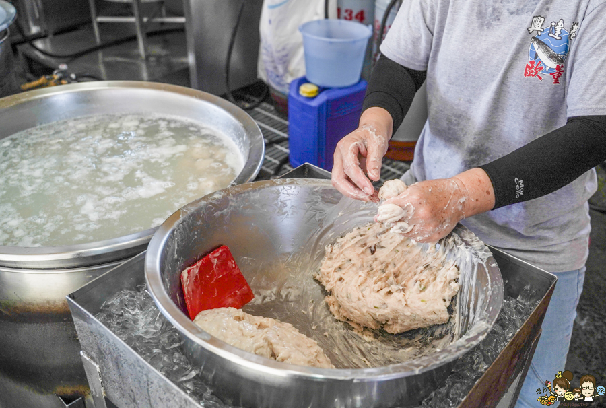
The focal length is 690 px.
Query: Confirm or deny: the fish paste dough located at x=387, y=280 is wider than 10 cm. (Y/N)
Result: Y
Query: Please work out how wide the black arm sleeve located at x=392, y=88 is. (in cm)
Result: Something like 9.3 cm.
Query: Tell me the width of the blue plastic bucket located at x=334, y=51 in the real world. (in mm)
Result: Approximately 215 mm.
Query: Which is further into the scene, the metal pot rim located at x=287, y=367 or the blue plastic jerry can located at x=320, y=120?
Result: That would be the blue plastic jerry can.
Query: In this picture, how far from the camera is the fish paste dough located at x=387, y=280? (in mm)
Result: The camera is 1115 mm from the fish paste dough located at x=387, y=280.
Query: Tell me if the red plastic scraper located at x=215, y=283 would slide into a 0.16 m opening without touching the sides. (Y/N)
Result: Y
